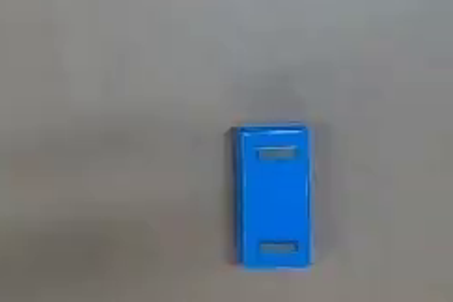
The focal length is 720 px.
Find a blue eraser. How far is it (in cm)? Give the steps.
Position in the image: (273, 153)
Edge pixels: (271, 125), (274, 267)
Apparent span = √((274 − 271)² + (267 − 125)²) = 142 px
Physical span ≈ 10.8 cm
Distance = focal length × physical span / apparent span = 720 × 10.8 / 142 = 54.8 cm
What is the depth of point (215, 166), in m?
0.572
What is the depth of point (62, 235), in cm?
58.1
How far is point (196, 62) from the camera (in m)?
0.565
